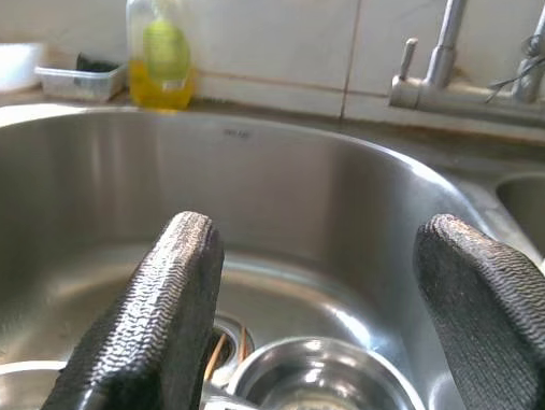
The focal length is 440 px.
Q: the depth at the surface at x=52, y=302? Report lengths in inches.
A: It's roughly 18.7 in from the lens.
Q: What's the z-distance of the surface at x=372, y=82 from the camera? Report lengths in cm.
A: That's 50.9 cm.
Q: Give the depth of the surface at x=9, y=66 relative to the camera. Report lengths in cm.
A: It's 47.6 cm away.
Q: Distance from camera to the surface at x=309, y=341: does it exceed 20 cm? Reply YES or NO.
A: YES
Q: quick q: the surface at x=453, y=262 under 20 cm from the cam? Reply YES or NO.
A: YES
